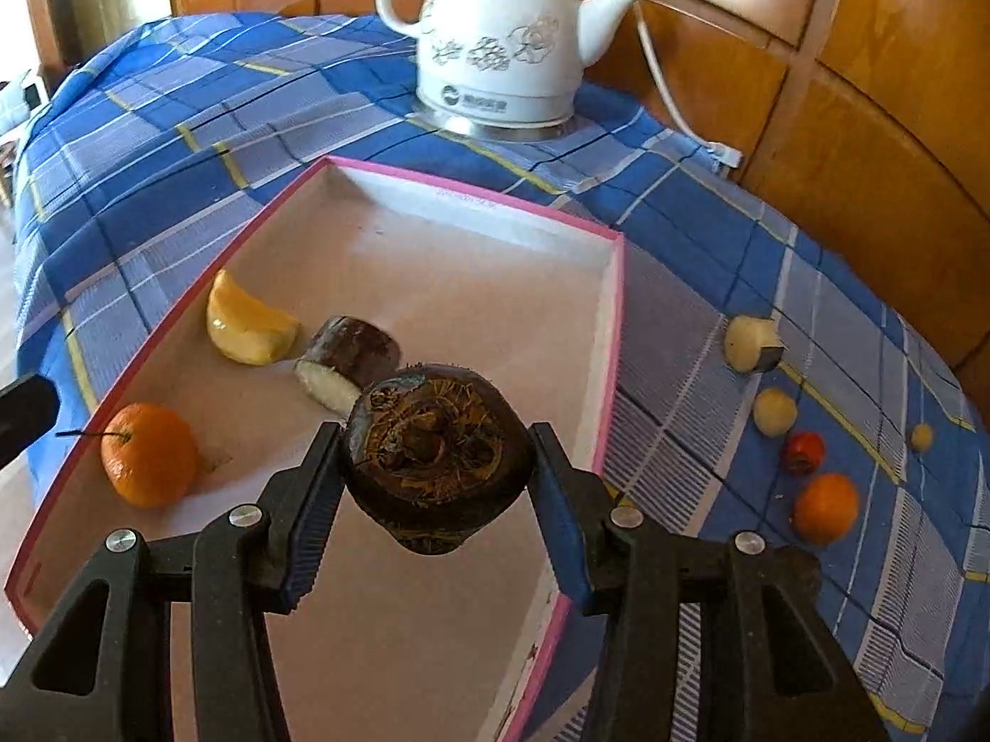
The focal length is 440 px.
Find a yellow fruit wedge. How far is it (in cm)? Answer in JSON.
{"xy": [248, 330], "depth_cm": 17.8}
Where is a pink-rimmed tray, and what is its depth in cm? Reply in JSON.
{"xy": [402, 644], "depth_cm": 12.3}
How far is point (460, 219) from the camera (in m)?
0.256
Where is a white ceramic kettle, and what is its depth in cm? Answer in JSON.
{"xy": [505, 32], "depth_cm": 27.7}
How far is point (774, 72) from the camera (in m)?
0.283
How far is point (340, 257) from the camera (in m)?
0.240
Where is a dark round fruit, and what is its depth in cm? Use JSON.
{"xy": [437, 452], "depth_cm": 10.1}
